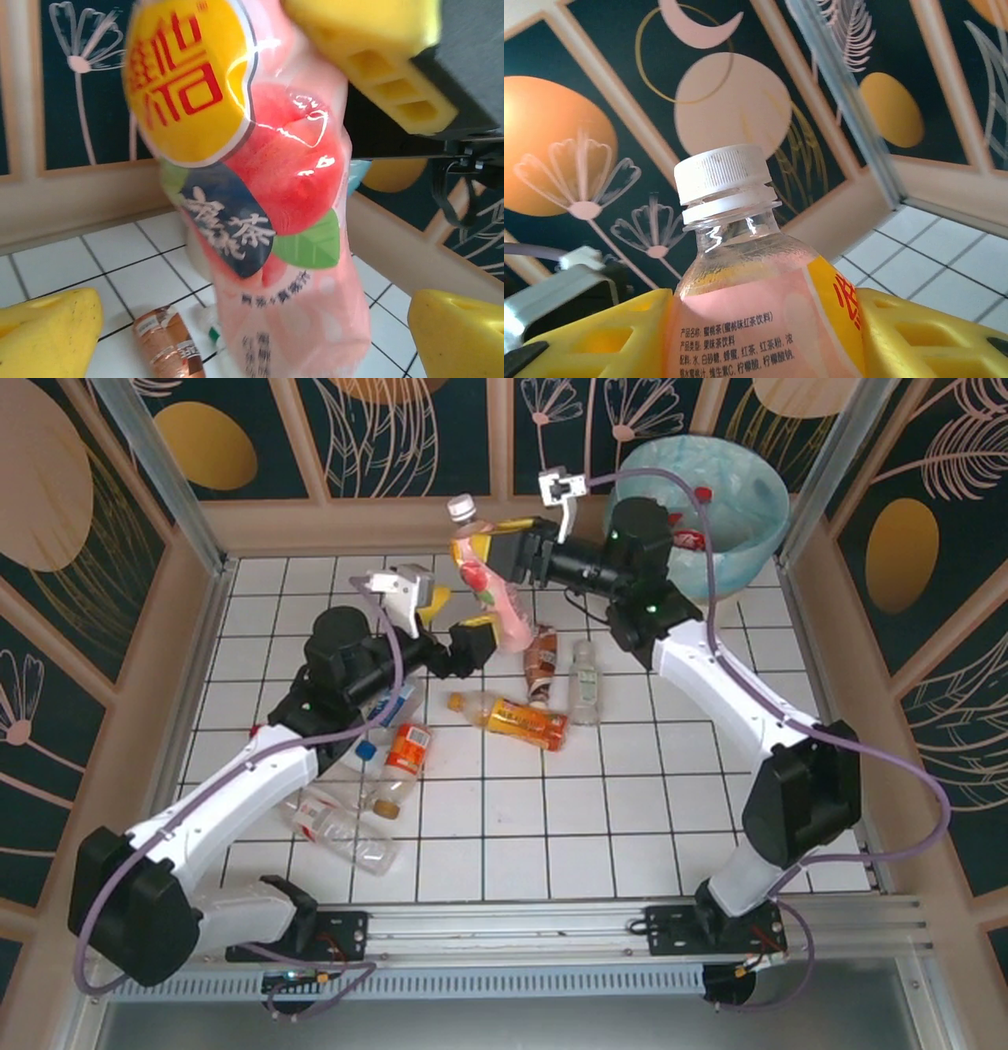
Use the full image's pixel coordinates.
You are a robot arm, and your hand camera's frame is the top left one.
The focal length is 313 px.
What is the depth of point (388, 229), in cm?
73.3
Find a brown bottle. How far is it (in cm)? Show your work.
Position in the image: (165, 347)
Endpoints: (143, 361), (191, 337)
Apparent span = √((191 - 143)² + (361 - 337)²) = 54 px
Actual span ≈ 6.2 cm
Distance from the camera = focal length · actual span / apparent span = 313 · 6.2 / 54 = 35.9 cm
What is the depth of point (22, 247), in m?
0.482
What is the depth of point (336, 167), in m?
0.089
